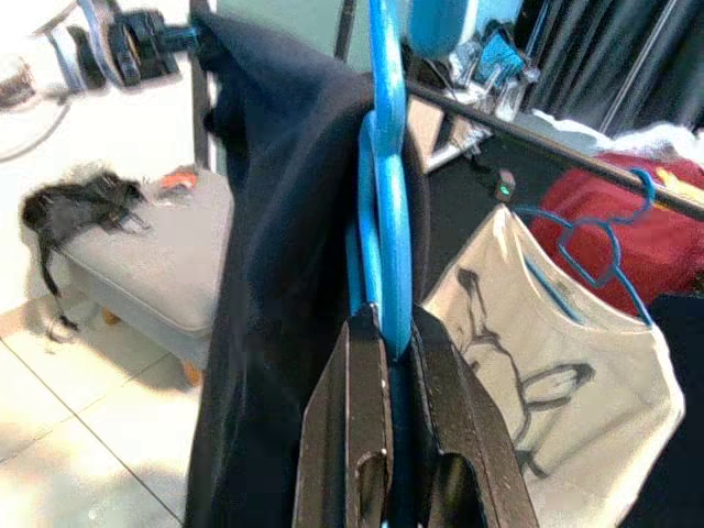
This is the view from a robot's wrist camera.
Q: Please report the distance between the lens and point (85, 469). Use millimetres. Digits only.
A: 963
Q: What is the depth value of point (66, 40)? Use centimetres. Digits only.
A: 39.6
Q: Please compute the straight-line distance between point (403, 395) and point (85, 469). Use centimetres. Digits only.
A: 115.1
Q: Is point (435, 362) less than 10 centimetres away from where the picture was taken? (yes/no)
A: Yes
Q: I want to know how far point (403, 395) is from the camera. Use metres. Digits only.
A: 0.077
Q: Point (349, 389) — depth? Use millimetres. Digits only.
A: 71
